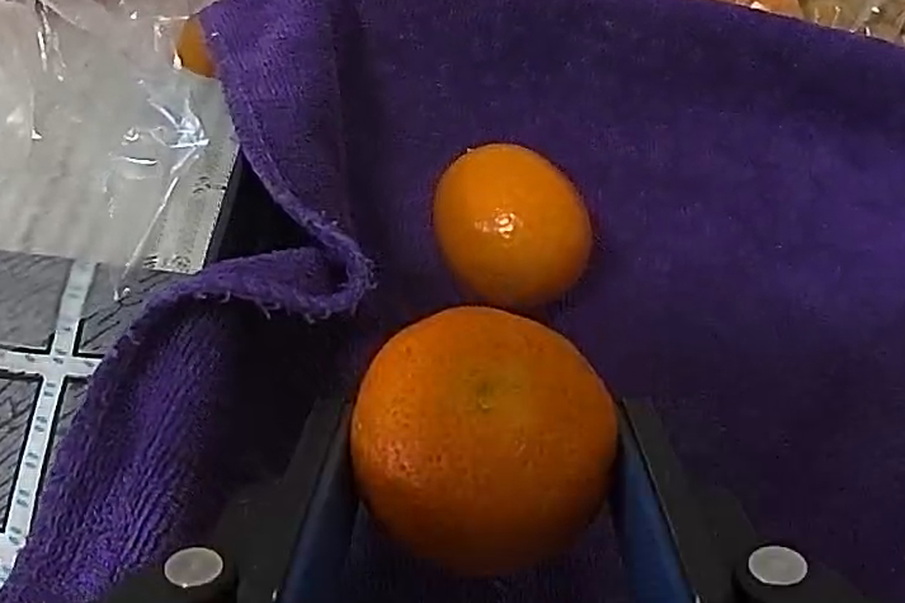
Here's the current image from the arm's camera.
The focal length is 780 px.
Jaw opening for the fruit seen at (484, 424)?
That'd be about 0.037 m.
How far off is the purple towel from whoever took this picture?
Looks like 0.202 m.
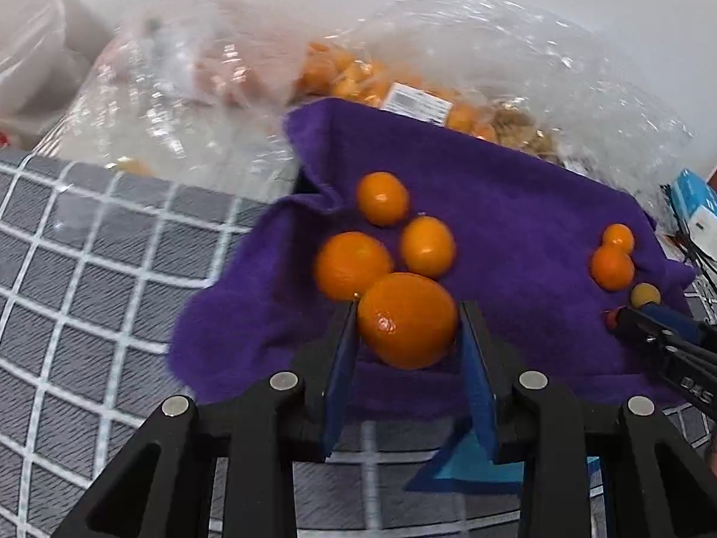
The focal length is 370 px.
Jaw opening for the large orange seen at (381, 193)?
That'd be about 0.032 m.
How far off is the large orange seen at (381, 193) from whoever took this picture?
Looks like 0.221 m.
